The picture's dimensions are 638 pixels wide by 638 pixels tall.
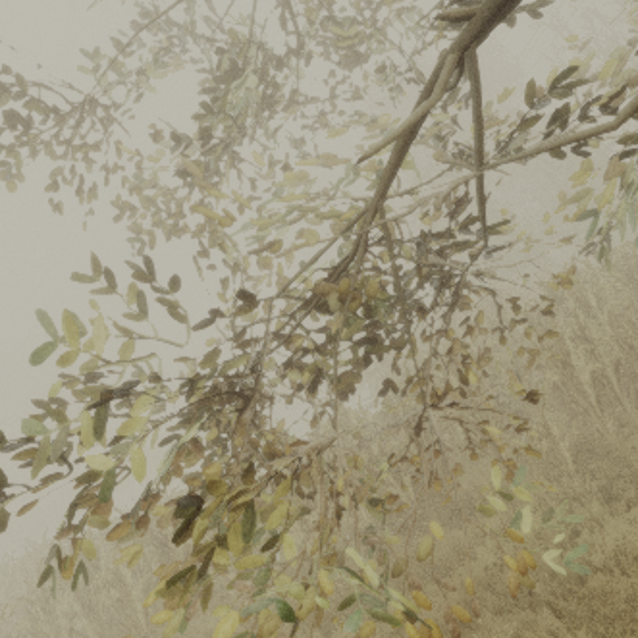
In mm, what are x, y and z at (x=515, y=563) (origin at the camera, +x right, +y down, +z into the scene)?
(1155, 1404, 3916)

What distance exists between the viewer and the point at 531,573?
19.7 ft

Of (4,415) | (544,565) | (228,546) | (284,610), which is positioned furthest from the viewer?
(4,415)

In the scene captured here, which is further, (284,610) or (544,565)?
(544,565)

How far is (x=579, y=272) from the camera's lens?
13.1 meters

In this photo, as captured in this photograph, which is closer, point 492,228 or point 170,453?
point 170,453

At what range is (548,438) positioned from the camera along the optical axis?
6770 millimetres

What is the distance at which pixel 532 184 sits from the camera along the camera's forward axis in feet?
90.7

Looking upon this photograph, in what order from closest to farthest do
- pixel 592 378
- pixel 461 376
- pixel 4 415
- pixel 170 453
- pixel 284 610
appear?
pixel 284 610 < pixel 170 453 < pixel 461 376 < pixel 592 378 < pixel 4 415

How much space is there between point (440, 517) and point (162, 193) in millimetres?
5009

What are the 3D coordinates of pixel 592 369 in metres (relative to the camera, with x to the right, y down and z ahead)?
(3.05, 0.50, 7.10)

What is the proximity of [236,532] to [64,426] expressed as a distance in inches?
42.2

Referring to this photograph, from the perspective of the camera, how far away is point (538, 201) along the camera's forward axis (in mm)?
27468

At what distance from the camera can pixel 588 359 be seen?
7.92 meters

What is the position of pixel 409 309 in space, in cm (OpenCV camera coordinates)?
(85, -14, 592)

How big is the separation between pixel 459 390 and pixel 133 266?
99.2 inches

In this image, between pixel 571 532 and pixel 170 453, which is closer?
pixel 170 453

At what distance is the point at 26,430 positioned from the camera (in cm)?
279

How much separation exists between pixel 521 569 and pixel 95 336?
2791mm

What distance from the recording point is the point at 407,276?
5.28m

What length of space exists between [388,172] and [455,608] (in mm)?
2726
